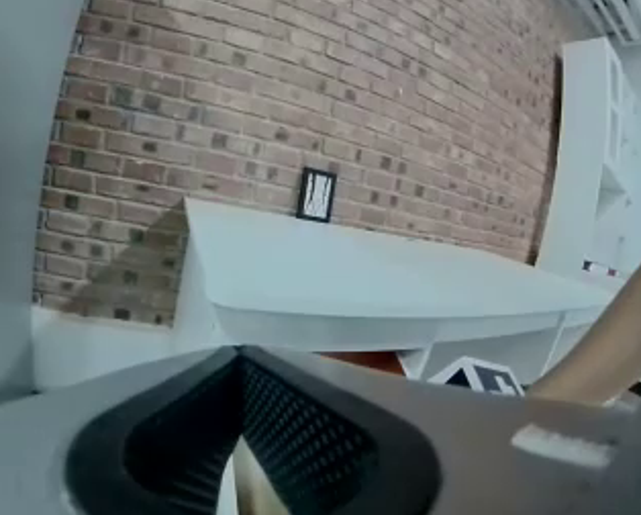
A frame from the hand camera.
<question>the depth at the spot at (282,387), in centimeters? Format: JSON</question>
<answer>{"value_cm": 9.0}</answer>
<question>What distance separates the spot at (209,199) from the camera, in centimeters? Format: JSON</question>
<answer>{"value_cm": 78.4}</answer>
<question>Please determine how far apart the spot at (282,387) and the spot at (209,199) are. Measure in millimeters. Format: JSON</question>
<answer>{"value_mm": 776}</answer>
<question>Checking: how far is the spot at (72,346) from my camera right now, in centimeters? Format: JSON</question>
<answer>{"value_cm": 71.5}</answer>
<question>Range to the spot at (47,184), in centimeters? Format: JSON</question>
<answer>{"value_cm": 56.3}</answer>
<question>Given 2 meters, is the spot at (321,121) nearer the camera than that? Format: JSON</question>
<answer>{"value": true}</answer>
